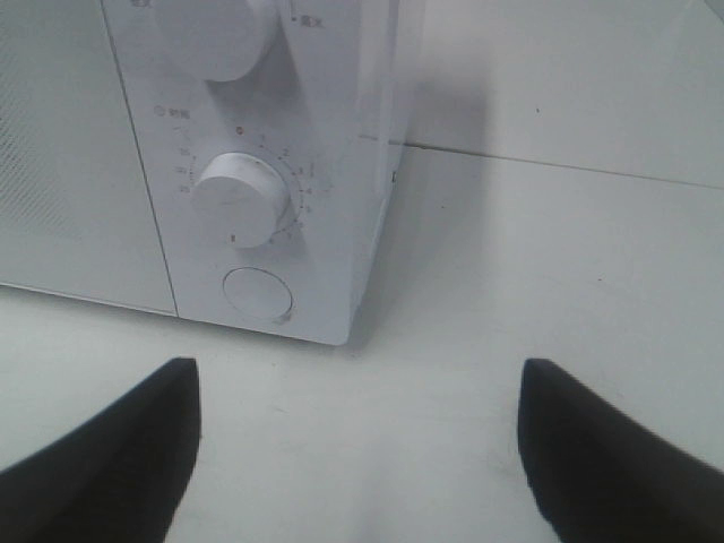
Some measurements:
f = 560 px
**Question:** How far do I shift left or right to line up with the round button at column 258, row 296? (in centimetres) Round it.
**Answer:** 5 cm to the left

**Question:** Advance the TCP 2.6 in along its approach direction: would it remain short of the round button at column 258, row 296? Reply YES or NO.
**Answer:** YES

